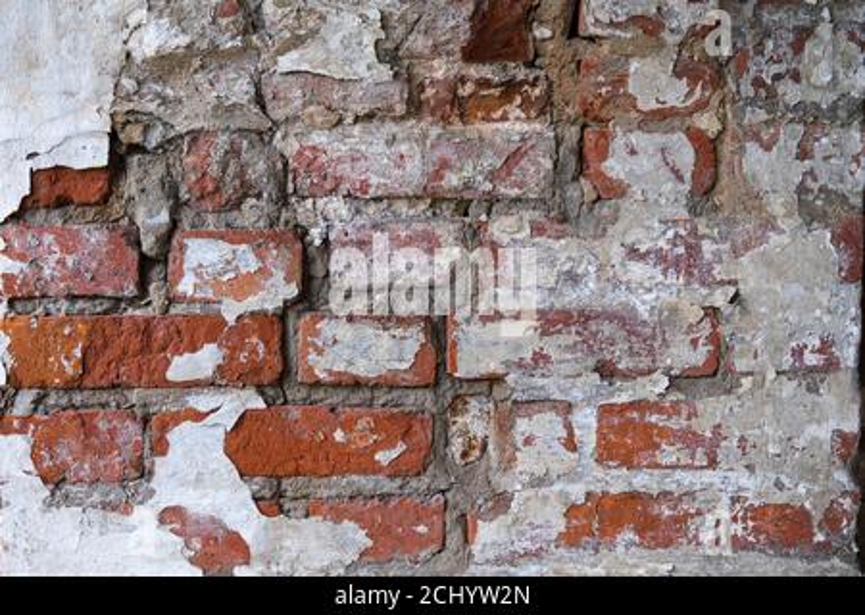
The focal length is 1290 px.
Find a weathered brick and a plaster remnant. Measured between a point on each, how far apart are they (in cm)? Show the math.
Weathered brick: pixel (583, 344), depth ≈ 119.3 cm
Plaster remnant: pixel (364, 348), depth ≈ 119.6 cm
Difference across the image ≈ 20.3 cm
Depth difference = 119.6 - 119.3 = 0.3 cm
Total distance = √(difference across the image² + depth difference²) = √(20.3² + 0.3²) = 20.3 cm
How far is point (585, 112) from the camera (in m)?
1.193
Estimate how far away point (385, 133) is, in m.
1.189
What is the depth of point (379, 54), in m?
1.190
